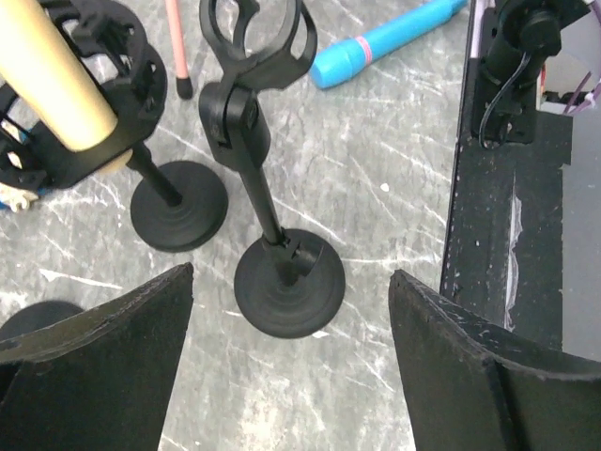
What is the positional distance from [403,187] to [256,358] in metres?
0.24

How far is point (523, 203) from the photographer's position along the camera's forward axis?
1.432 feet

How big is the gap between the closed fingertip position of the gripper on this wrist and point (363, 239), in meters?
0.30

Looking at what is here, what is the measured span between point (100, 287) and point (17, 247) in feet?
0.38

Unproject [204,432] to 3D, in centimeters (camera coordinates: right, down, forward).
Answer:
(-9.2, 19.8, 38.5)

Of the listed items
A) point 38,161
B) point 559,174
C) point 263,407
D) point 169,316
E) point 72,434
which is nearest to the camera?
point 72,434

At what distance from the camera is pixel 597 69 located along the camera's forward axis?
0.49 metres

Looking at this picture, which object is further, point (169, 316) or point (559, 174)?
point (559, 174)

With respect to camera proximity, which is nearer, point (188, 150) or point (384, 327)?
point (384, 327)

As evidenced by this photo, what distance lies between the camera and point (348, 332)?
40.8 centimetres

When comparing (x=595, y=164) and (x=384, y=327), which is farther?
(x=595, y=164)

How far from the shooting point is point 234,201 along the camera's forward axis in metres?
0.47

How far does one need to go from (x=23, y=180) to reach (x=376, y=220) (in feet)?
1.09

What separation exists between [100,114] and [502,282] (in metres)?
0.39

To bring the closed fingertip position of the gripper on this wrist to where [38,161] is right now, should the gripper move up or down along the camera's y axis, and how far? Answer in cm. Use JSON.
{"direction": "up", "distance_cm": 5.2}

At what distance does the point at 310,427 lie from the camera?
1.246 feet

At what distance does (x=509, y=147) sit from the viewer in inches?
18.18

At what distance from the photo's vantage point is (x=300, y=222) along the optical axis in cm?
45.2

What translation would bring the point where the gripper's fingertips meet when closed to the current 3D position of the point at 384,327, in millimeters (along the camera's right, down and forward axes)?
(89, 84, 258)

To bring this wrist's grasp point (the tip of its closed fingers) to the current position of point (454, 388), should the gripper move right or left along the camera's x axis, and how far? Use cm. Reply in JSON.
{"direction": "right", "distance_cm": 3.5}

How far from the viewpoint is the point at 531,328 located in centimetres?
39.0

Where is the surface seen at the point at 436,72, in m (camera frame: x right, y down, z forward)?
(0.172, -0.193, 0.509)

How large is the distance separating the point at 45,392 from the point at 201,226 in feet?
1.26

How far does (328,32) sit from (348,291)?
35.0 centimetres

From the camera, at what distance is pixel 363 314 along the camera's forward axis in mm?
413

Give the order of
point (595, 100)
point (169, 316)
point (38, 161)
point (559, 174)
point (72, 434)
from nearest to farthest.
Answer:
point (72, 434)
point (169, 316)
point (38, 161)
point (559, 174)
point (595, 100)

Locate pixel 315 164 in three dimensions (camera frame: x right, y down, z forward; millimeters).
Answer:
(17, -71, 475)
